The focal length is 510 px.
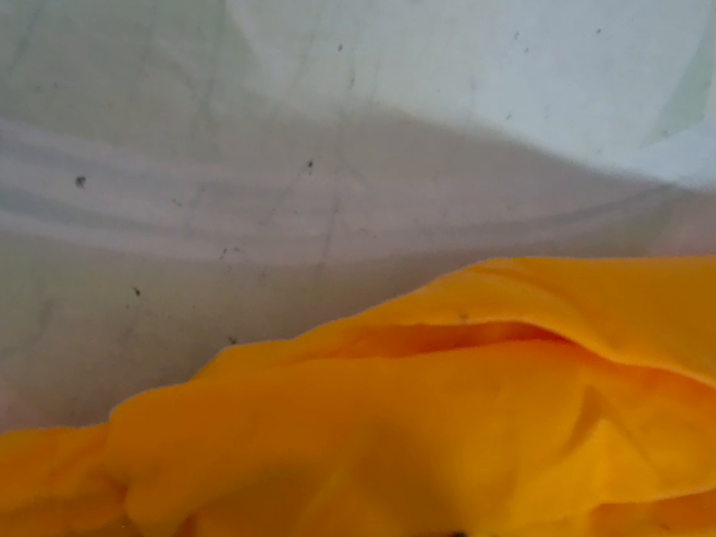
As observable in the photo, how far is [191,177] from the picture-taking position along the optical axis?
0.100m

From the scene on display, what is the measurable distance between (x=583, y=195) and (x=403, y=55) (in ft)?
0.196

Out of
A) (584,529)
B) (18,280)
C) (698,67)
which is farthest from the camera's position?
(698,67)

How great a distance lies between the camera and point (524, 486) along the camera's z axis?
99 mm

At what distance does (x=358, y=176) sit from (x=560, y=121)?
0.055 m

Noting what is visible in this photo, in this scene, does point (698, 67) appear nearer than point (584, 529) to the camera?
No

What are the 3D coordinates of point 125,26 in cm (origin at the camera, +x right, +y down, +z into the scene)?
(-4.3, -4.2, 9.2)

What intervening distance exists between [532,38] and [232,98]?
0.238 ft

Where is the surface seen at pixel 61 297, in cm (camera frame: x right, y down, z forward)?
(-5.8, 0.5, 9.2)

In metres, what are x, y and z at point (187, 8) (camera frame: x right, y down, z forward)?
(-0.033, -0.046, 0.097)

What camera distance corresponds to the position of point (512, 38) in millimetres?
129

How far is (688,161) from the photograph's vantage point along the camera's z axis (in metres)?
0.159

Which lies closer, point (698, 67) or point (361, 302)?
point (361, 302)

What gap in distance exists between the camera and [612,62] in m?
0.143

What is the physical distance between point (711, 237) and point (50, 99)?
0.174 metres

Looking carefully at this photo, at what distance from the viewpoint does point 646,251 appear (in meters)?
0.157

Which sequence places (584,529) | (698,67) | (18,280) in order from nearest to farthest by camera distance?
(18,280) → (584,529) → (698,67)

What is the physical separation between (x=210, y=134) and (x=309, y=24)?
0.096 feet

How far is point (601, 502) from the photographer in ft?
0.358

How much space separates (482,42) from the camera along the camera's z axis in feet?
0.413

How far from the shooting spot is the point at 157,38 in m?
0.095

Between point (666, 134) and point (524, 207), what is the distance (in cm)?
4.6

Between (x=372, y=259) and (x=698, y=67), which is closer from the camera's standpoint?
(x=372, y=259)
